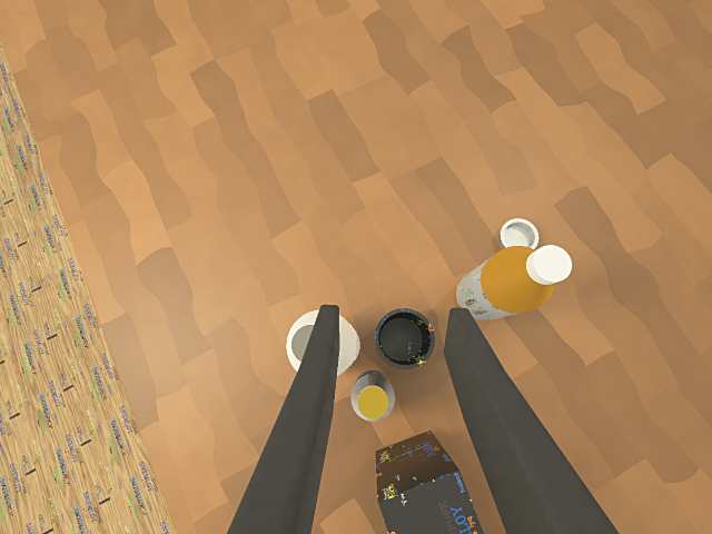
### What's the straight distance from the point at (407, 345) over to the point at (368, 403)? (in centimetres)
13cm

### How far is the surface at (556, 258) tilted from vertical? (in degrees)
90 degrees

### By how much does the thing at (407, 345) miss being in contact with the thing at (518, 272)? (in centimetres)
5cm

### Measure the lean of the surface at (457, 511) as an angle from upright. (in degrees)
90 degrees

